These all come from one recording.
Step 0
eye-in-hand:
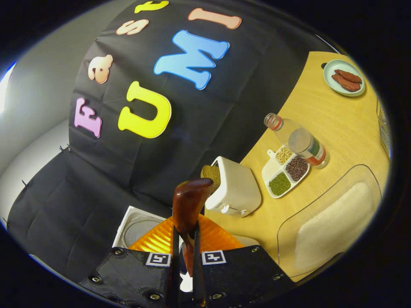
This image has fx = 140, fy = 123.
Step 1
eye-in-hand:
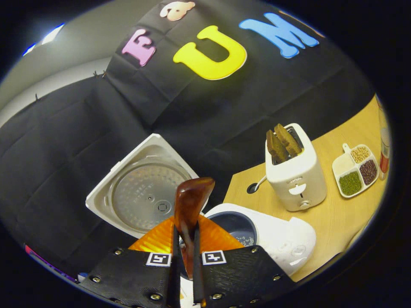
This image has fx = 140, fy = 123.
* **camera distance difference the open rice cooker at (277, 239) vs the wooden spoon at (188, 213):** 14.9 cm
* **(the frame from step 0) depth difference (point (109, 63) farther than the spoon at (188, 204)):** 40.2 cm
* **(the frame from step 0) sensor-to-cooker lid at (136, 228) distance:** 37.2 cm
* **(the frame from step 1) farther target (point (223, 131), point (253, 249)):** point (223, 131)
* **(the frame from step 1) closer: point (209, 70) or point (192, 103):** point (209, 70)
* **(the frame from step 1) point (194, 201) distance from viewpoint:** 9.5 cm
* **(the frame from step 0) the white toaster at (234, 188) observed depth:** 40.1 cm
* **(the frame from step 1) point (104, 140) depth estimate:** 76.9 cm
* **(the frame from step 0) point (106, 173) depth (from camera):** 90.6 cm
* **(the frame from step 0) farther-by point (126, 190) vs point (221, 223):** 41.7 cm
